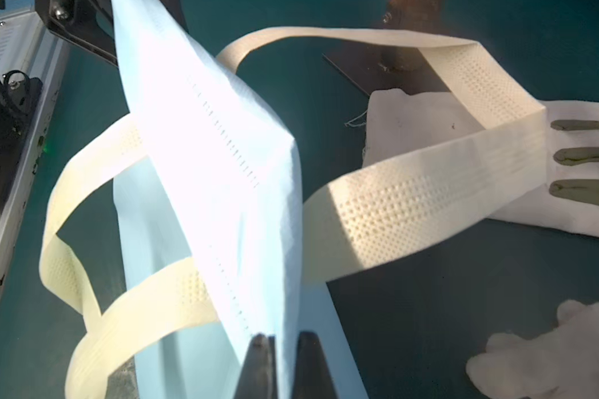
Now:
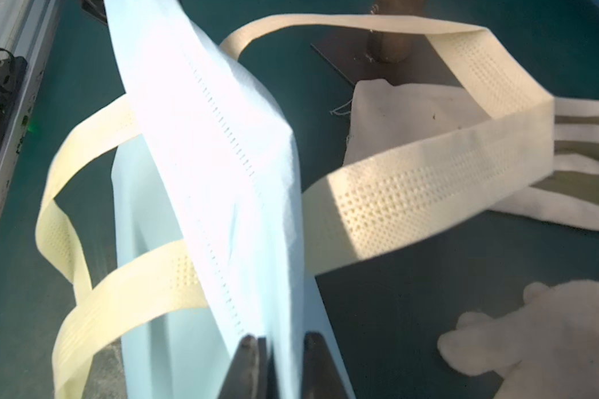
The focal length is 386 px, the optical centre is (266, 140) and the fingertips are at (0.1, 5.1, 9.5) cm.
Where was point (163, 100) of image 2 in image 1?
[167, 116]
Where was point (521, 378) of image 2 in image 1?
out of view
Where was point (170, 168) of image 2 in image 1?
[176, 184]
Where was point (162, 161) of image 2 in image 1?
[167, 177]
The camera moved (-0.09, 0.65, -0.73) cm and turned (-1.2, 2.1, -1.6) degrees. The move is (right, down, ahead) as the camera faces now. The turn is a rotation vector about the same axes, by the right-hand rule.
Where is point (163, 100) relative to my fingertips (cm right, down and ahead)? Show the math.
Same point in image 1: (167, 116)
Lens distortion: small, but non-square pixels can throw off triangulation
Estimated depth ≈ 13.4 cm
Right of the camera = (x - centre x) × depth / focal length = (163 - 266) × 13.4 / 386 = -3.6 cm
Down from the camera = (y - centre y) × depth / focal length = (100 - 140) × 13.4 / 386 = -1.4 cm
Offset = (right, down, depth) - fingertips = (-3.6, -1.4, 13.4) - (0.1, 5.1, 9.5) = (-3.7, -6.5, 3.9) cm
If I closed now, would that point be between the fingertips? no
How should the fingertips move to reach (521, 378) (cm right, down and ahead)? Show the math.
Same point in image 1: out of view, so can't triangulate
Estimated depth ≈ 26.5 cm
Right of the camera ≈ 17.5 cm
Down from the camera ≈ 15.3 cm
Offset = (right, down, depth) - fingertips = (17.5, 15.3, 26.5) - (0.1, 5.1, 9.5) = (17.4, 10.2, 17.0) cm
If I closed now, would that point be between the fingertips? no
